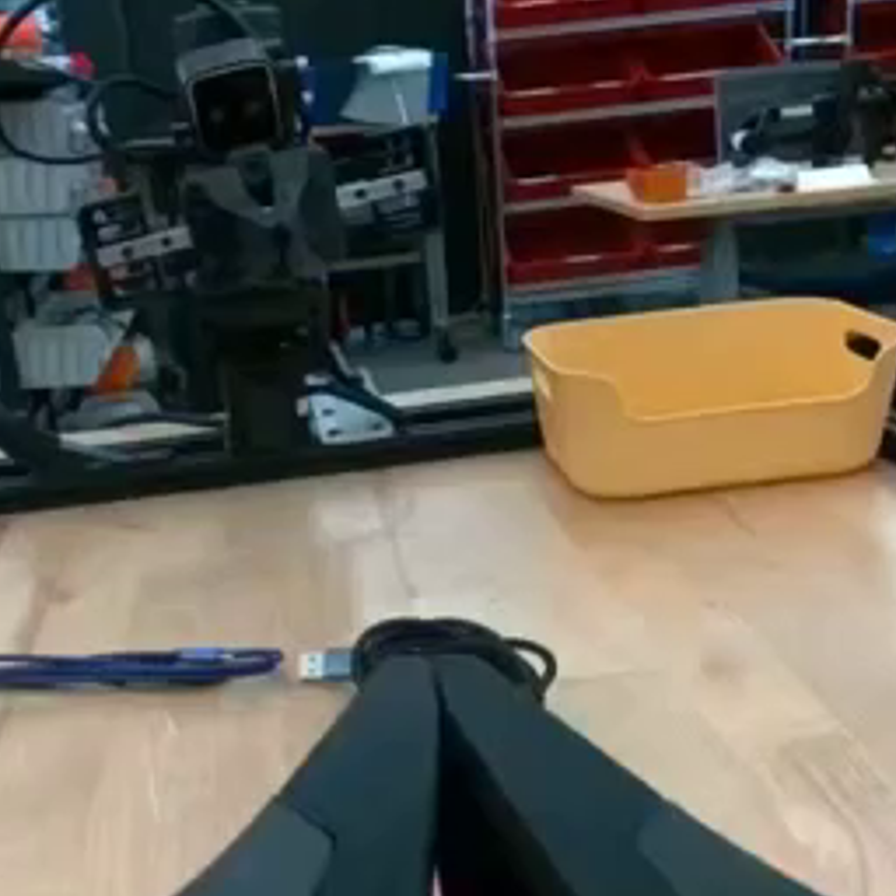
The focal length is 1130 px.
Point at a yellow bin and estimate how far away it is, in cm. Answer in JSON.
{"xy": [694, 365], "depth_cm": 72.6}
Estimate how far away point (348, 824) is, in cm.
7.0
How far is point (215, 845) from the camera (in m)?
0.388
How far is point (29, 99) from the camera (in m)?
2.650
